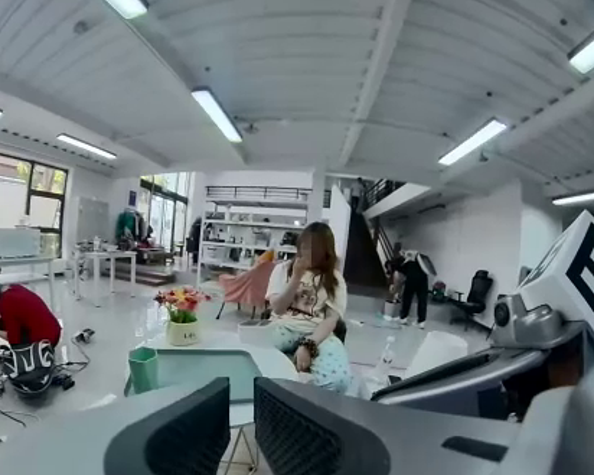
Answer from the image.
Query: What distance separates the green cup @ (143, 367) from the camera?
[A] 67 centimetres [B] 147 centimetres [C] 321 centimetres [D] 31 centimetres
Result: D
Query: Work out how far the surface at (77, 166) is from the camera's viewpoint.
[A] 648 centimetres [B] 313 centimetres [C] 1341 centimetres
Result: B
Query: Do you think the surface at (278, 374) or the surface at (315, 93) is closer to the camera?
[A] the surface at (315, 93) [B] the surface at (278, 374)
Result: B
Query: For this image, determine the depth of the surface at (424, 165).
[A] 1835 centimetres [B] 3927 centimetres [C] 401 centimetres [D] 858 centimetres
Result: C
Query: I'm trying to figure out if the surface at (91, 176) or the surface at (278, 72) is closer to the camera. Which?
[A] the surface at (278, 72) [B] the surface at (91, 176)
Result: A
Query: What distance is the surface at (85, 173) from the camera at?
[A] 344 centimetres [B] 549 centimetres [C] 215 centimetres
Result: A
